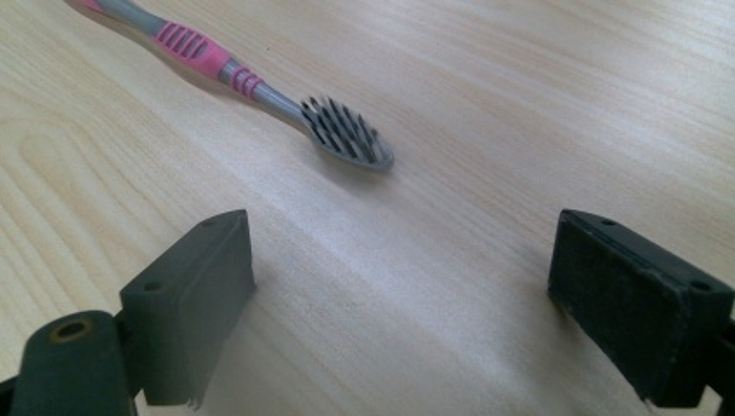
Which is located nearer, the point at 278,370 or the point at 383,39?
the point at 278,370

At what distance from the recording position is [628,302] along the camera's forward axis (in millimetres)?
68

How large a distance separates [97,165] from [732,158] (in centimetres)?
20.8

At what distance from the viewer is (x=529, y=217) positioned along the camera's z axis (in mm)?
115

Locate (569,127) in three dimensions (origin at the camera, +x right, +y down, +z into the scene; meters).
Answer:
(0.071, -0.028, 0.131)

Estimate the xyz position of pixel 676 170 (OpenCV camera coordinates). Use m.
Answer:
(0.101, -0.012, 0.121)

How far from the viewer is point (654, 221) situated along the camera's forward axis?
0.113 meters

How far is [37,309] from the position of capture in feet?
0.332

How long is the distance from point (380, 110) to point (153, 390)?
0.105 m

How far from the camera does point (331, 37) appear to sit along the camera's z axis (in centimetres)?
15.3

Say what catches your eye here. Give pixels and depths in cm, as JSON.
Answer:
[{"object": "toothbrush", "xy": [260, 85], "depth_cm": 13.3}]

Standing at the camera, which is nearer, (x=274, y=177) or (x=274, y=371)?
(x=274, y=371)

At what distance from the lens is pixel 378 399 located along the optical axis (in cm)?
9.2

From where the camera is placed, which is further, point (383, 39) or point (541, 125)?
point (383, 39)

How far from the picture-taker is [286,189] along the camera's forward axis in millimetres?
119

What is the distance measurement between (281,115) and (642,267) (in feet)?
0.365

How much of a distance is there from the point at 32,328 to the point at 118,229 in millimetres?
32

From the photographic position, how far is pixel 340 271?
10.7 centimetres
